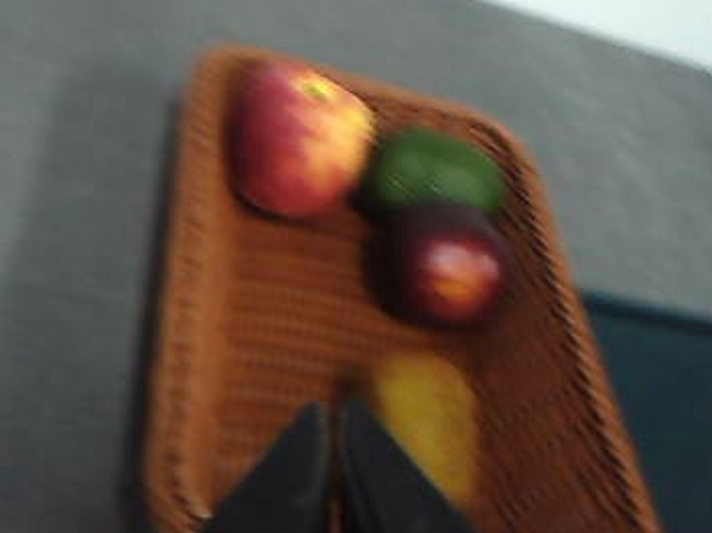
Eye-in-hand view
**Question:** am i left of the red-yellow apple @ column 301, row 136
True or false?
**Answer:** False.

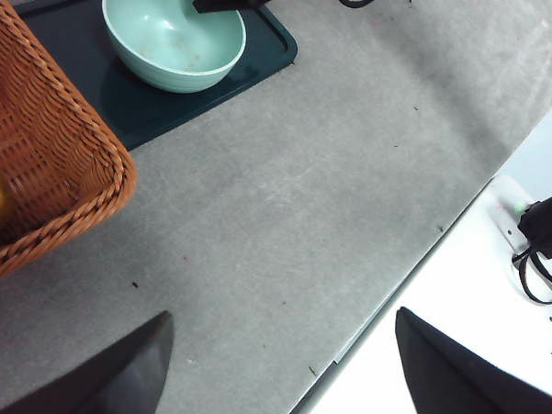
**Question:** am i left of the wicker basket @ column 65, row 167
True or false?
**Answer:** False.

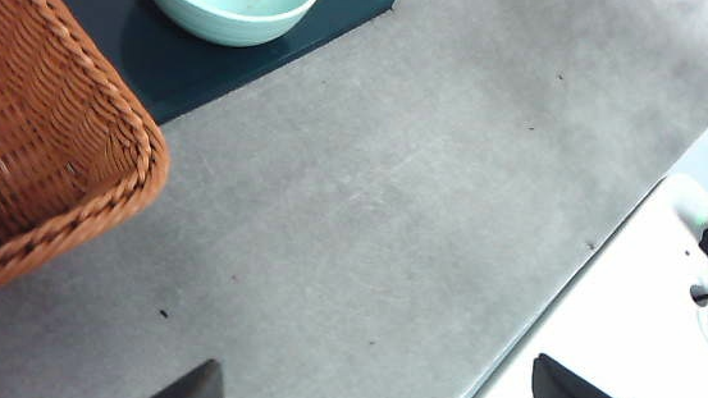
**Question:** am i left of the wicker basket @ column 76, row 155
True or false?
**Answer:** False.

